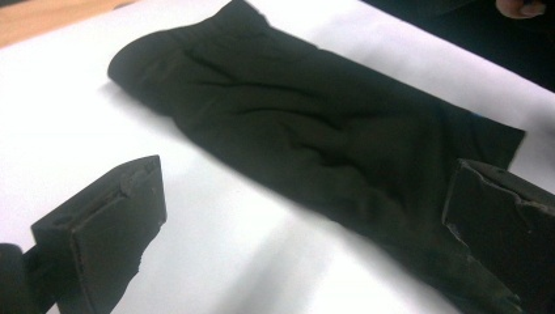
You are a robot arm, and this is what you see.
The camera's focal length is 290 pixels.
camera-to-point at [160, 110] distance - 22 centimeters
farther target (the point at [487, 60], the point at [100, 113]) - the point at [487, 60]
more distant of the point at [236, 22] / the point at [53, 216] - the point at [236, 22]
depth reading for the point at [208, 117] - 22 centimeters
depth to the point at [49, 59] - 25 centimeters
